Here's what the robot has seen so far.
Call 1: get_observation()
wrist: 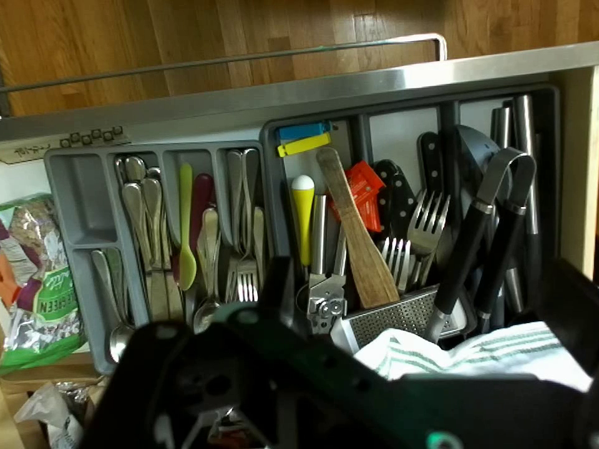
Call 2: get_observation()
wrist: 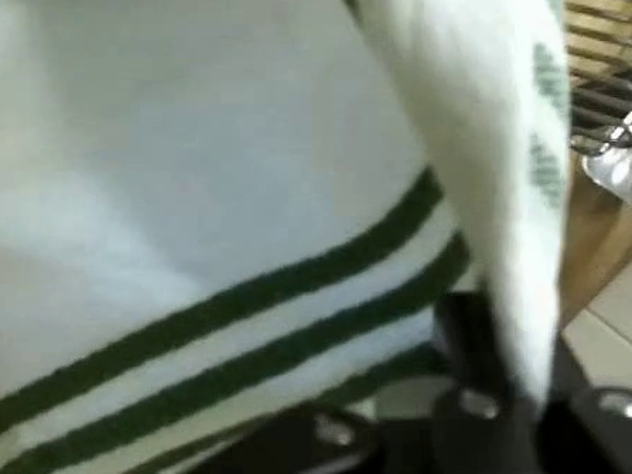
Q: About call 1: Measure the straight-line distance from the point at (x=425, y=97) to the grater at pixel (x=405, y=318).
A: Approximately 26.7 cm.
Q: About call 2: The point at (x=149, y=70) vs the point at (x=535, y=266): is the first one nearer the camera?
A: No.
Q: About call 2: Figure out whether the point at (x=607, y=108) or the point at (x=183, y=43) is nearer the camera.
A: Going with the point at (x=183, y=43).
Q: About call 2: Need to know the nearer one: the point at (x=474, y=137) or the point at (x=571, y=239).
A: Looks like the point at (x=474, y=137).
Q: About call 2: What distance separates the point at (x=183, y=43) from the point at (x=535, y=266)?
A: Estimated: 10.2 cm.
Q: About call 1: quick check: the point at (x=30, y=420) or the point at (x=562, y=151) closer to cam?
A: Closer: the point at (x=562, y=151)
